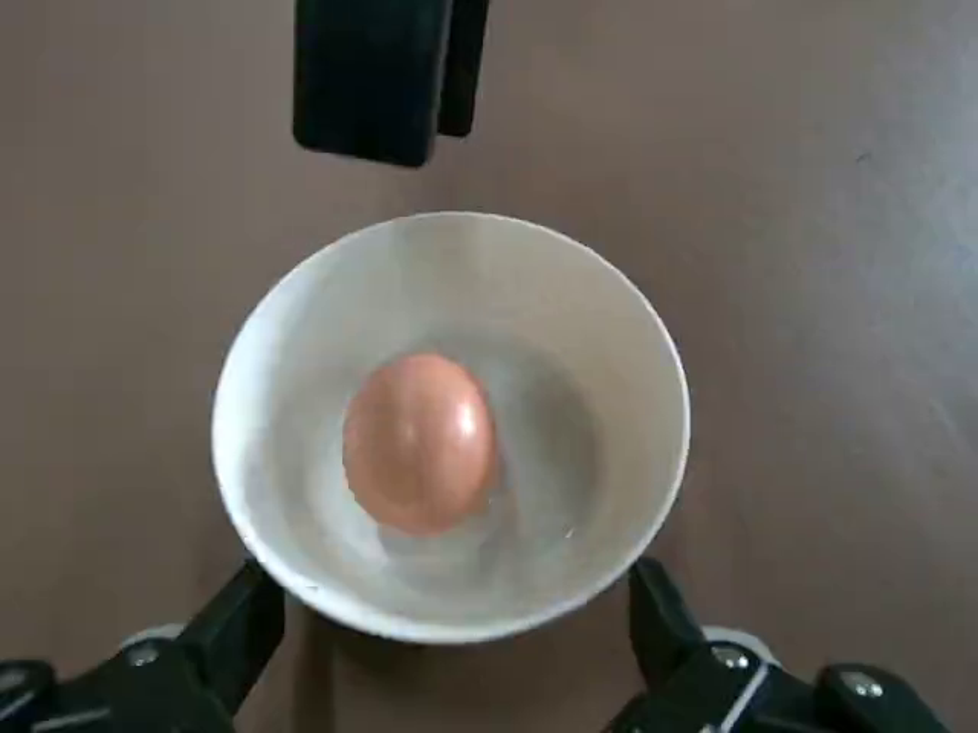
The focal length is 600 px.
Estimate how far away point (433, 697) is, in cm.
16.0
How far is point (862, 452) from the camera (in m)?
0.194
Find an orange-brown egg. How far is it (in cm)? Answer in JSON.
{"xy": [419, 445], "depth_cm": 14.9}
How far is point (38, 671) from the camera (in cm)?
9.3
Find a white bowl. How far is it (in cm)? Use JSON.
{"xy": [613, 329], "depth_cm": 17.0}
